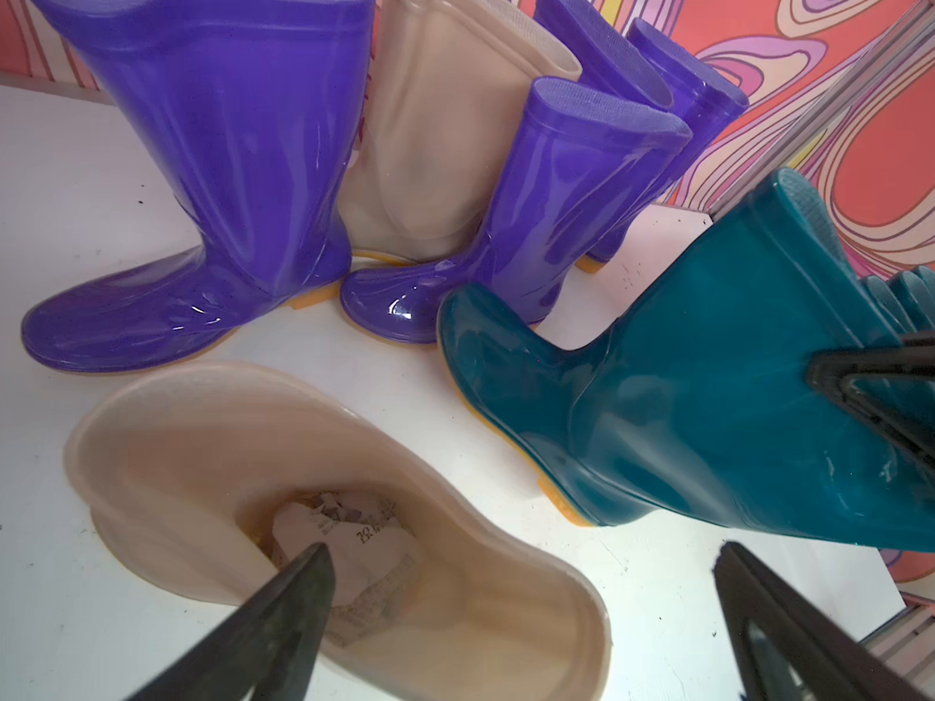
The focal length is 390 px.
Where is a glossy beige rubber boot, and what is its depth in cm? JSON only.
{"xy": [464, 54], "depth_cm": 30.3}
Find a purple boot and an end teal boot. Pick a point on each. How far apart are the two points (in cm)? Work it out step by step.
Purple boot: at (596, 144), depth ≈ 29.0 cm
End teal boot: at (678, 417), depth ≈ 23.0 cm
Offset across the image ≈ 18.2 cm
Depth offset = 29.0 − 23.0 = 6.0 cm
Distance = √(offset across the image² + depth offset²) = √(18.2² + 6.0²) = 19.2 cm
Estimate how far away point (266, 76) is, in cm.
21.3
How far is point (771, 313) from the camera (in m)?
0.185
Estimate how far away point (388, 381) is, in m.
0.412
